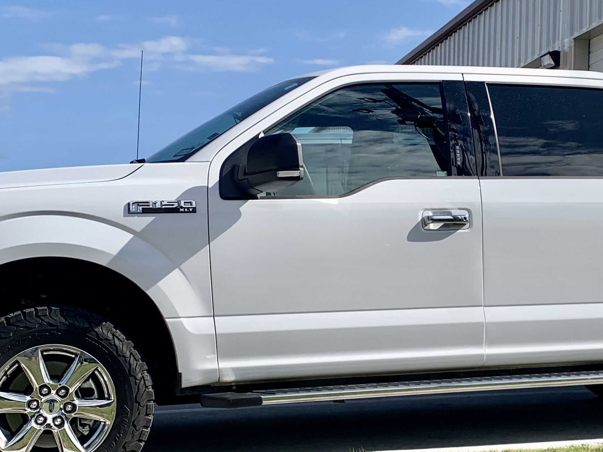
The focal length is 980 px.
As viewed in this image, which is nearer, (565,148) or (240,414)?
(565,148)

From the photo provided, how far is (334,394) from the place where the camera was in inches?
200

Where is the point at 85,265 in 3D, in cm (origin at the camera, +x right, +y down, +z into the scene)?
(-108, 20, 515)

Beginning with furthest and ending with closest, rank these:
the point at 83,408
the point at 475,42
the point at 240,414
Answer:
the point at 475,42 → the point at 240,414 → the point at 83,408

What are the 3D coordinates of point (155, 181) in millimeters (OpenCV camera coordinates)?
(-730, -226, 5130)

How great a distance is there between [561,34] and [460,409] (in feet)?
36.8

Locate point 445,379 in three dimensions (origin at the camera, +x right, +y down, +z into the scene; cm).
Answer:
(80, 85, 540)

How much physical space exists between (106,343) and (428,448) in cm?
190

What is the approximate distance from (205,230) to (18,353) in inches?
42.1

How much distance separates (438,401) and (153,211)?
3.46 meters

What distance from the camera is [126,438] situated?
197 inches

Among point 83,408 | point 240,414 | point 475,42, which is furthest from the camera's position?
point 475,42

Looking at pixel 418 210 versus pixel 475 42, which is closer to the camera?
pixel 418 210

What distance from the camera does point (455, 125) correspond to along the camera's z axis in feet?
18.0

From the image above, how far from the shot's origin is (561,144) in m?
5.60

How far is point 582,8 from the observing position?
52.4 feet

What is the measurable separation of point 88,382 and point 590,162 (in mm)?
3024

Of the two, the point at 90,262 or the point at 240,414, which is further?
the point at 240,414

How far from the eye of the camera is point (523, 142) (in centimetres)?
554

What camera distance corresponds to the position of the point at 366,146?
5.36 metres

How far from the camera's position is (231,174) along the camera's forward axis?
5127 millimetres

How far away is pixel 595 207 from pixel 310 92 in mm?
1730

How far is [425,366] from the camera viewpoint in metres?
5.32
